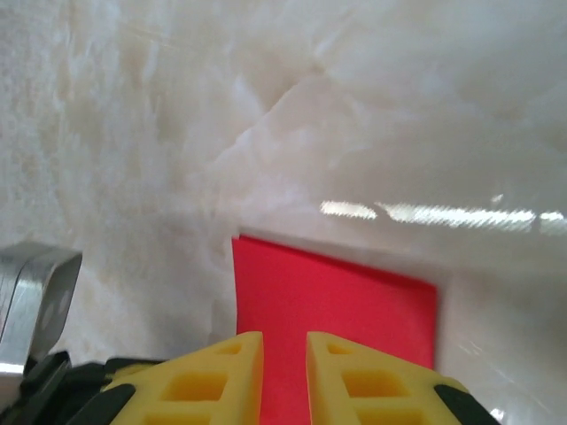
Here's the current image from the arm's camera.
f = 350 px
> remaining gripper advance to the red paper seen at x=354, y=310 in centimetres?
About 3.2 cm.
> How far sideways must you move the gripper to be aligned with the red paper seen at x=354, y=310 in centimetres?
2.6 cm right.
